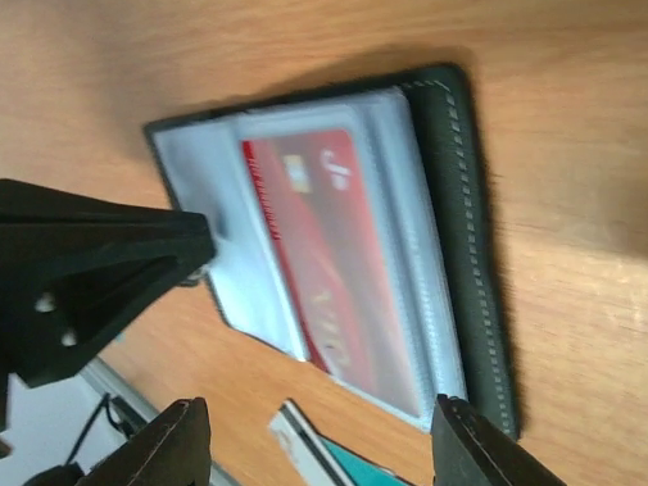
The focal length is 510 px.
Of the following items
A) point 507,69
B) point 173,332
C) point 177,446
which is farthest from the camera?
point 173,332

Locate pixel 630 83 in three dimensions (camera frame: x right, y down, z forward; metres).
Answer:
(0.052, -0.027, 0.086)

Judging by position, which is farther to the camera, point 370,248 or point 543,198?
point 370,248

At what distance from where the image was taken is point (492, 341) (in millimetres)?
126

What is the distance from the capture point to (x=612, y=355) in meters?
0.111

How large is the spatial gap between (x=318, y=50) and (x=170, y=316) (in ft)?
0.783

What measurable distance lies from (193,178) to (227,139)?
42mm

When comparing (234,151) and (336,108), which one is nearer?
(336,108)

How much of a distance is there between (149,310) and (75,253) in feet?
0.665

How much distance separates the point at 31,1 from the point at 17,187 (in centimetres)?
14.4

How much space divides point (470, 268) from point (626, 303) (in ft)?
0.109

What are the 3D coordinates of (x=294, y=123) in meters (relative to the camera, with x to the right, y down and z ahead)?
(-0.008, -0.031, 0.133)

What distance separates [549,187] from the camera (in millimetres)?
104

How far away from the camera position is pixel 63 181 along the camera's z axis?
1.219 ft

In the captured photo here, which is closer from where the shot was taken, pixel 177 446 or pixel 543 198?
pixel 177 446

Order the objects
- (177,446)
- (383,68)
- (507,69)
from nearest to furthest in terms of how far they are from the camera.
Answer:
1. (177,446)
2. (507,69)
3. (383,68)

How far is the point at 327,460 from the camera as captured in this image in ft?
0.801

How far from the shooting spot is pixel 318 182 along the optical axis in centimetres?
13.4

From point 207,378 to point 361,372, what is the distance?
19.7 cm

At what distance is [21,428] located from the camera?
0.744 m

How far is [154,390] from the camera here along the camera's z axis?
0.462 metres

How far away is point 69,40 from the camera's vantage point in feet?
0.812

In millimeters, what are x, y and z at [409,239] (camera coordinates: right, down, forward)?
(20, -1, 121)
